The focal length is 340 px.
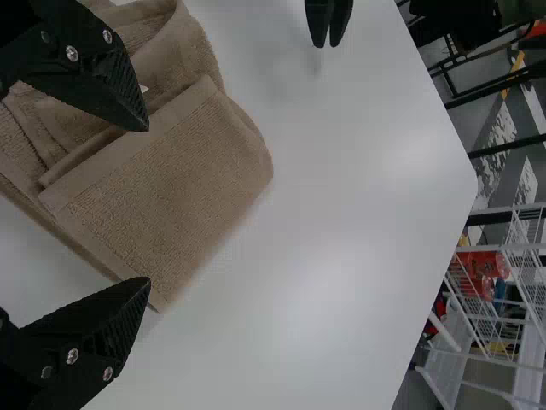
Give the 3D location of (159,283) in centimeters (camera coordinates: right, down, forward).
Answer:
(-9.1, 6.2, 26.1)

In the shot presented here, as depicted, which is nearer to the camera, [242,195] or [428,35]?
[242,195]

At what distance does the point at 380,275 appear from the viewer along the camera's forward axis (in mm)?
483

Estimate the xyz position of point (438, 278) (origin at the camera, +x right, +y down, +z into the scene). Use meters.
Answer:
(0.279, 0.130, 0.579)

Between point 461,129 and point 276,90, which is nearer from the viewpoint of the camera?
point 276,90

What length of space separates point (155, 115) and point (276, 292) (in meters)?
0.22

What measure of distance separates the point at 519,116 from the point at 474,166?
67.24 inches

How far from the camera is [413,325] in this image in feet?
1.68

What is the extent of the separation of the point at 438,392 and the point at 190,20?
215.7 centimetres

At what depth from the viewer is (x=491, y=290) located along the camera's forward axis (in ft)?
4.87

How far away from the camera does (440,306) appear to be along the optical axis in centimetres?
182.1

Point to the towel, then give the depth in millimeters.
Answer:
(175, 171), 276 millimeters

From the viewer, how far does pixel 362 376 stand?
1.397ft

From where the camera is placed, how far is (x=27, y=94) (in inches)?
9.01

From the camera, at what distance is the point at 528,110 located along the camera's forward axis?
425.0cm

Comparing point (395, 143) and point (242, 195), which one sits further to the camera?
point (395, 143)

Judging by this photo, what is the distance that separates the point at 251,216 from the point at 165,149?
0.13 metres

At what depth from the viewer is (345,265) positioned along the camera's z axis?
44.2cm
